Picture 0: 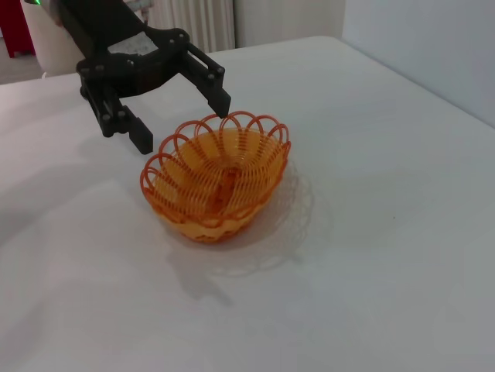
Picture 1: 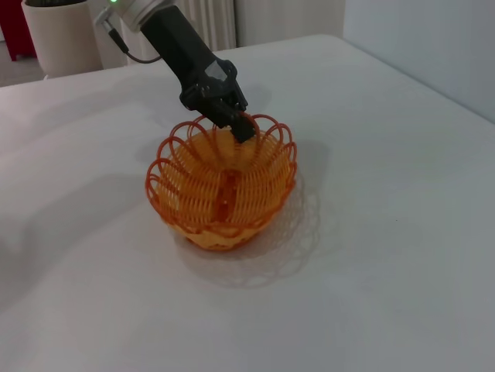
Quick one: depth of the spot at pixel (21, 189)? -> Around 46.7 cm
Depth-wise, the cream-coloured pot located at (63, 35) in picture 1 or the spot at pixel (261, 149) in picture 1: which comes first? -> The spot at pixel (261, 149) in picture 1
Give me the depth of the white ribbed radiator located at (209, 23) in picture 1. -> Around 159.5 cm
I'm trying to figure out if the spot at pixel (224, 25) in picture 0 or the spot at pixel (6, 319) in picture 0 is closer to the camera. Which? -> The spot at pixel (6, 319) in picture 0
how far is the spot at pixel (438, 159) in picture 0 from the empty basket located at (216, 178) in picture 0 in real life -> Around 22.9 cm
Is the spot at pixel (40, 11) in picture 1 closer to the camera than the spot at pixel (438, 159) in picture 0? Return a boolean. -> False
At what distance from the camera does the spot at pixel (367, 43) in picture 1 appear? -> Around 72.6 cm
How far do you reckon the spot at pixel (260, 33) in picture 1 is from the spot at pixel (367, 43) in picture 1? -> Around 79.8 cm
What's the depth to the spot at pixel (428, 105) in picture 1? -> Around 57.4 cm
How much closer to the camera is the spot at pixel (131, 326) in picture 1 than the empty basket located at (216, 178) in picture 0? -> 13.2 cm
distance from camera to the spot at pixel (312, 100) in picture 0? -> Around 61.6 cm
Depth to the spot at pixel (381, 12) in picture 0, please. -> Around 68.4 cm
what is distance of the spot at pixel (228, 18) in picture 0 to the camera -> Around 161.5 cm
